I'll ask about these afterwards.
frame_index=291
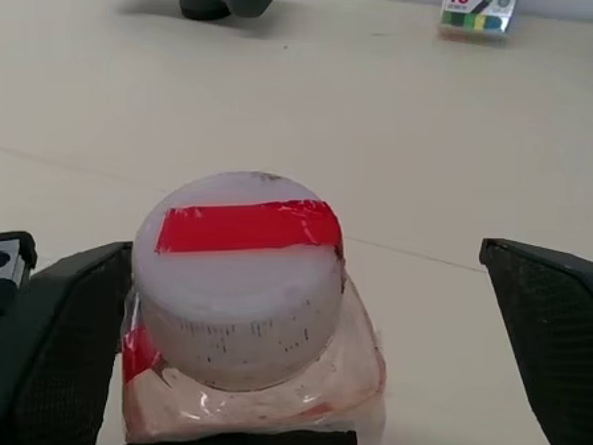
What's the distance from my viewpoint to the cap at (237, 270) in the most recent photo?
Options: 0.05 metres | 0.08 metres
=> 0.08 metres
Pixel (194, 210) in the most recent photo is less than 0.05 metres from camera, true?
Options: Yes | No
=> No
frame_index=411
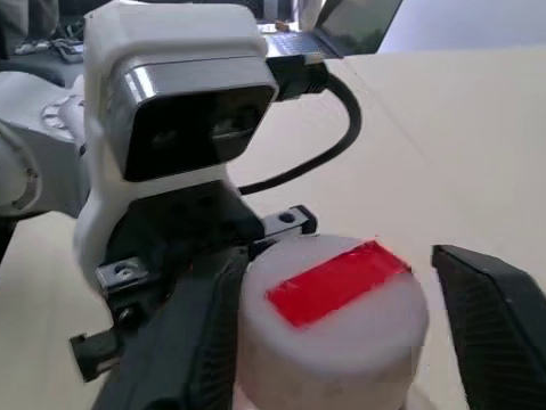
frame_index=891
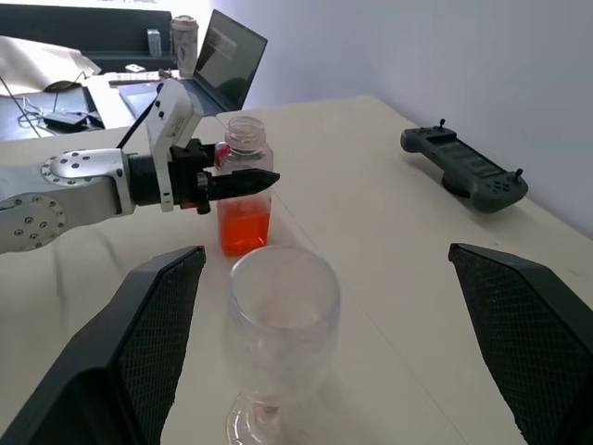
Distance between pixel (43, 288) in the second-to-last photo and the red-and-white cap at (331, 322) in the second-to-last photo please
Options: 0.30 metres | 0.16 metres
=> 0.30 metres
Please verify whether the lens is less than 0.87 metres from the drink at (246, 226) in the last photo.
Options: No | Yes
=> Yes
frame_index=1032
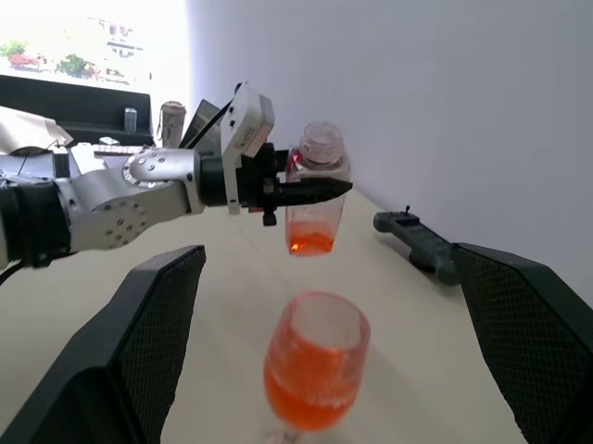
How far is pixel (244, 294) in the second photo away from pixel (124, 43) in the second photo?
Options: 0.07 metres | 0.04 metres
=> 0.07 metres
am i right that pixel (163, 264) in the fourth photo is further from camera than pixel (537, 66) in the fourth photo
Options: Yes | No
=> No
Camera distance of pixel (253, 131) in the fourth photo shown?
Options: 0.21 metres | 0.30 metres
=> 0.30 metres
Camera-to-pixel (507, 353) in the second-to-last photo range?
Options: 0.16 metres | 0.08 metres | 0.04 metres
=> 0.08 metres
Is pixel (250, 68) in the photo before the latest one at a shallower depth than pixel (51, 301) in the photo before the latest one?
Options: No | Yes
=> No
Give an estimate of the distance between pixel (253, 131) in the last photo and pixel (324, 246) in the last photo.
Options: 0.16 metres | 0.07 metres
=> 0.16 metres
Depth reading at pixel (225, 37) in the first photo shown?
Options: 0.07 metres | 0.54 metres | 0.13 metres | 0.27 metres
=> 0.54 metres
